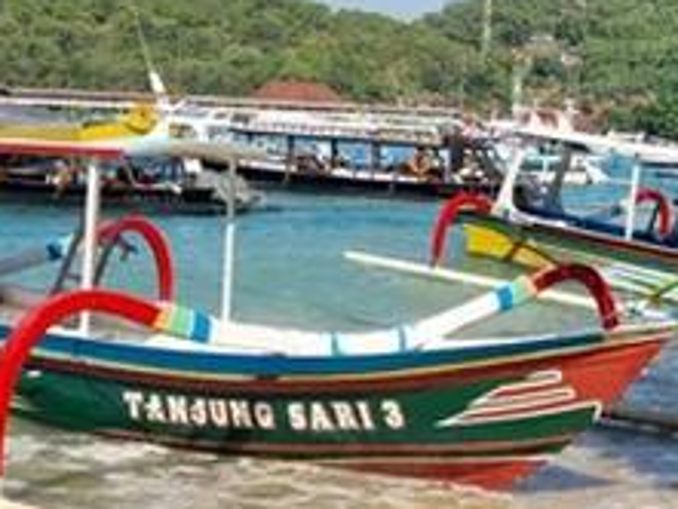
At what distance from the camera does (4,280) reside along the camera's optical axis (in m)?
16.0

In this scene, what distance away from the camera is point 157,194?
43.0m

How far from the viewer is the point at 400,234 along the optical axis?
126ft

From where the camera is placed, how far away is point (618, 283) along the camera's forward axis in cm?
2095

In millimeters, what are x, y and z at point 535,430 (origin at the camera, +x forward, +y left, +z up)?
(9826, -1182, -1058)

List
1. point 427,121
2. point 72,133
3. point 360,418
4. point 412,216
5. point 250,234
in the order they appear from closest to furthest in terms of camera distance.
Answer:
point 360,418 → point 72,133 → point 250,234 → point 412,216 → point 427,121

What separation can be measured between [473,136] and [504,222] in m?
24.9

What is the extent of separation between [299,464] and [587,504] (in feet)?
6.26

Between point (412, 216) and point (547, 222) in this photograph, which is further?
point (412, 216)

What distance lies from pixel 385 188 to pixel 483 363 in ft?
133

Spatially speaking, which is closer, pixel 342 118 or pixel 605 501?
pixel 605 501

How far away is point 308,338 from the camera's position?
35.6ft

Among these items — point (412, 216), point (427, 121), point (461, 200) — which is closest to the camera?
point (461, 200)

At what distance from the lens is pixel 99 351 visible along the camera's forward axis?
1114cm

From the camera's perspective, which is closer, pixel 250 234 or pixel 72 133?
pixel 72 133

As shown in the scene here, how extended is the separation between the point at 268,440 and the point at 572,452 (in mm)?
2496

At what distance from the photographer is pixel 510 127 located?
24520 mm

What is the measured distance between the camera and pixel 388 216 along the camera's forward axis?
44.0 meters

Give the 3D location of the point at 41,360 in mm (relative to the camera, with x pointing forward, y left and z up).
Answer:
(11507, 1981, -700)

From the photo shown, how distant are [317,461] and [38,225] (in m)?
27.5

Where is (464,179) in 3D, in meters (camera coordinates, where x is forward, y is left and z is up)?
(50.44, -3.90, 2.32)

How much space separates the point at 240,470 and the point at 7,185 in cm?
3234

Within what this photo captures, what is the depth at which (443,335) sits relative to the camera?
10.7 metres
